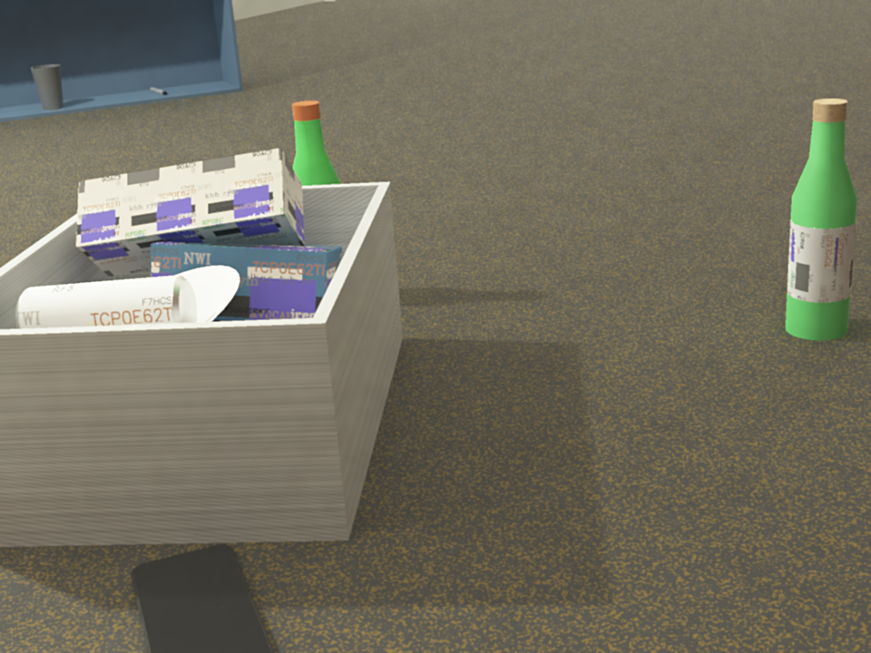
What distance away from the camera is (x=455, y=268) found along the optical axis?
138.9 cm

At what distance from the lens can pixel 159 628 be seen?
0.71 meters

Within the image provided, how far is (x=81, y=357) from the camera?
768 mm

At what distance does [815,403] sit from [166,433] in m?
0.55

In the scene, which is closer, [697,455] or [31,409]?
[31,409]

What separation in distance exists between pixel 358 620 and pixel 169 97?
238.2cm

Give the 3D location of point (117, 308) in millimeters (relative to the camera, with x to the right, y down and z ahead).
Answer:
(-249, -14, 866)

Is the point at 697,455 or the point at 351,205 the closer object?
the point at 697,455

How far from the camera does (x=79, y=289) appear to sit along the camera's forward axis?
879mm

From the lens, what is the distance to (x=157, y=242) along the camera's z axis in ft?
3.36

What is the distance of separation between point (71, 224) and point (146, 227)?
0.08 m

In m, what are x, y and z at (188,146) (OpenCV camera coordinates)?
(-0.507, -0.369, 2.266)

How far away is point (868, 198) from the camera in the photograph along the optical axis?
156.9cm

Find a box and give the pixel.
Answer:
(190, 209)

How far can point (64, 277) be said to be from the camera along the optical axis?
3.351ft

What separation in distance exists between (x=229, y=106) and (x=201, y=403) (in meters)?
2.06

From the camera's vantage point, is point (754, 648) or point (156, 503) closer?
point (754, 648)

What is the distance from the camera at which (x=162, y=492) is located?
802 millimetres
